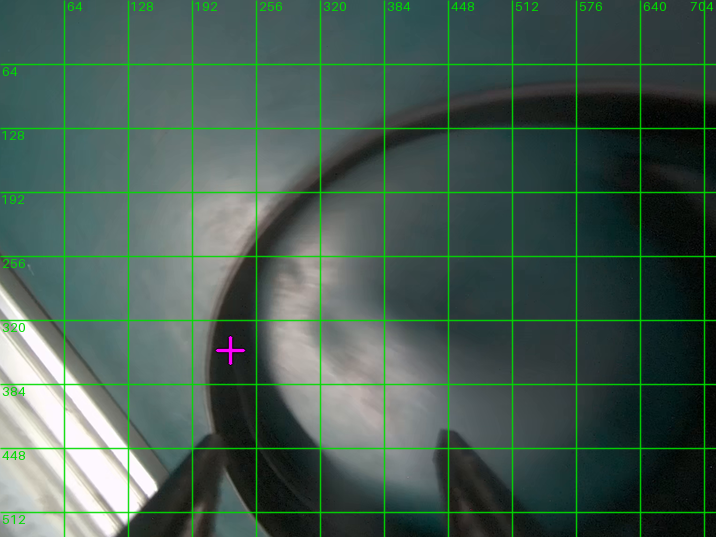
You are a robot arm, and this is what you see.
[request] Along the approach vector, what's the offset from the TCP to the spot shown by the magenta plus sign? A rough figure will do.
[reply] 0.06 meters
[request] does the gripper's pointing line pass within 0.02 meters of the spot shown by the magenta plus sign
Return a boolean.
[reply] false
